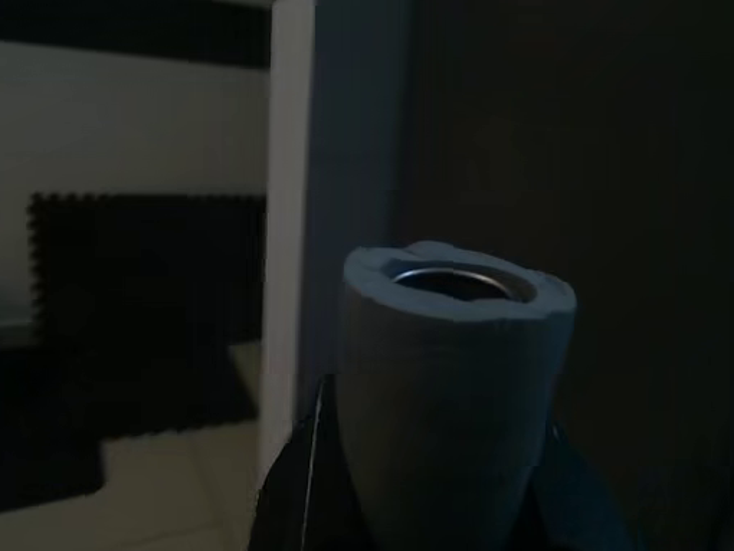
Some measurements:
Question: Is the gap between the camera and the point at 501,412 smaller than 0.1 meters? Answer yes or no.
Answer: Yes

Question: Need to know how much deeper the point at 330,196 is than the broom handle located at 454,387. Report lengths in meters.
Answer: 0.651

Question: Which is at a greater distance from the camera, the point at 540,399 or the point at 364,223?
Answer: point at 364,223

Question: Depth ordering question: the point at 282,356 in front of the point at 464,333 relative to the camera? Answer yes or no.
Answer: No

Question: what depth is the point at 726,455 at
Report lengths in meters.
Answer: 0.358

